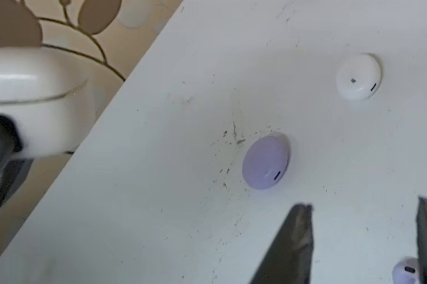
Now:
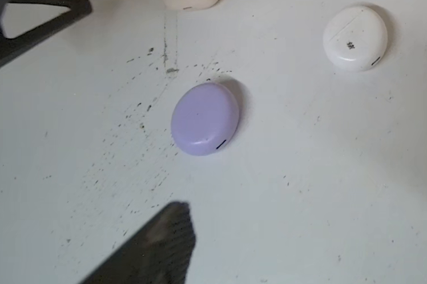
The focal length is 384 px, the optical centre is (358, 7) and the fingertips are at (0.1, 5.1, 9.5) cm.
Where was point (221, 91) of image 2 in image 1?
[274, 139]
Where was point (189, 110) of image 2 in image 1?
[254, 158]
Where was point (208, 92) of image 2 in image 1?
[265, 143]
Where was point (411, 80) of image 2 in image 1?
[399, 92]
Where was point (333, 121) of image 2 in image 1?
[351, 137]
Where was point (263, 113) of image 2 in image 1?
[304, 147]
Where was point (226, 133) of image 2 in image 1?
[281, 166]
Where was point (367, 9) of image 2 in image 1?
[363, 55]
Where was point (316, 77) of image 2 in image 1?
[336, 111]
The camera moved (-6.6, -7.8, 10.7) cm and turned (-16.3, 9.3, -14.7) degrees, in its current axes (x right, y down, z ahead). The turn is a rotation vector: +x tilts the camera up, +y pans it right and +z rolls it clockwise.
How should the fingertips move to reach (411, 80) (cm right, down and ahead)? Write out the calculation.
In image 1: (399, 92)
Lens distortion: small
With the camera's turn undone = (399, 92) rotated by (16.3, -9.3, 14.7) degrees = (328, -18)
Shift in y = -18 − 80 = -98 px
Pixels from centre = -18 − 7 = -25 px
Depth = (focal length × move down − pixels from centre × move ahead) ÷ shift = (384 × (-7.8) − (-25) × 10.7) ÷ (-98) = (-2995.2 − (-267.5)) ÷ (-98) = -2727.7 ÷ (-98) = 27.8 cm
Right of the camera ≈ 3.9 cm
Down from the camera ≈ 4.9 cm
From the fingertips = (right, down, depth) − fingertips = (3.9, 4.9, 27.8) − (0.1, 5.1, 9.5) = (3.8, -0.2, 18.3) cm
Would closing now pinch that exact spot? no
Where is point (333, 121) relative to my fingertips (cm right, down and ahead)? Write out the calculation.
In image 1: (351, 137)
Lens distortion: small
With the camera's turn undone = (351, 137) rotated by (16.3, -9.3, 14.7) degrees = (272, 12)
Shift in y = 12 − 121 = -109 px
Pixels from centre = 12 − 7 = 5 px
Depth = (focal length × move down − pixels from centre × move ahead) ÷ shift = (384 × (-7.8) − 5 × 10.7) ÷ (-109) = (-2995.2 − 53.5) ÷ (-109) = -3048.7 ÷ (-109) = 28.0 cm
Right of the camera ≈ -1.8 cm
Down from the camera ≈ 7.7 cm
From the fingertips = (right, down, depth) − fingertips = (-1.8, 7.7, 28.0) − (0.1, 5.1, 9.5) = (-1.9, 2.6, 18.5) cm
Would closing now pinch that exact spot? no
